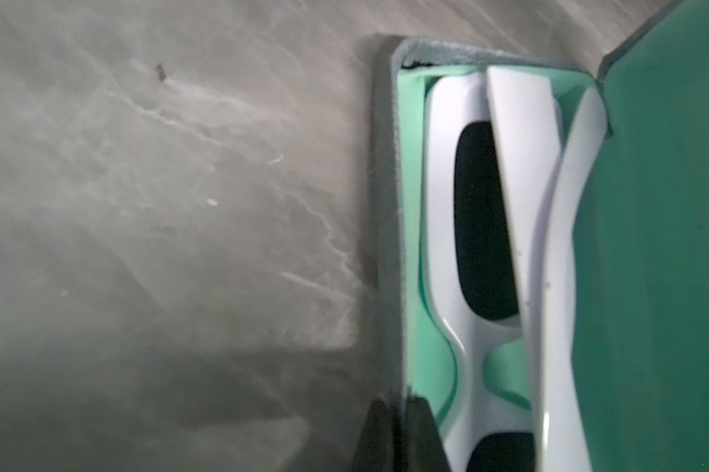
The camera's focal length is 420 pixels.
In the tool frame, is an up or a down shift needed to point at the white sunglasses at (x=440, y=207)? up
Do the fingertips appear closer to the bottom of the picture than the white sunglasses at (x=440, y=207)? yes
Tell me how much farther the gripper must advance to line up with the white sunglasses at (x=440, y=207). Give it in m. 0.024 m
